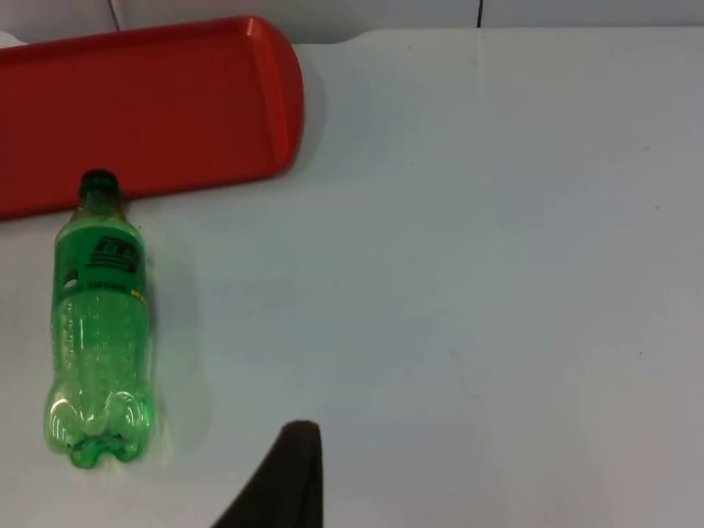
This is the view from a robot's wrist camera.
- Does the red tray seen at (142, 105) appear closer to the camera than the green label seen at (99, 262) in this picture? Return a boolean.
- False
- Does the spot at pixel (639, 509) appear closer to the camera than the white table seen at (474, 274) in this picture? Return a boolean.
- True
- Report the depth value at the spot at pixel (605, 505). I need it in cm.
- About 39.4 centimeters.
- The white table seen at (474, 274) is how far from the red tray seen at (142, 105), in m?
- Close to 0.370 meters.
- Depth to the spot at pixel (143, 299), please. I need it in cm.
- I'd estimate 45.8 centimeters.
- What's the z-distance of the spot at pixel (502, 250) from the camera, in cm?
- Close to 52.2 centimeters.
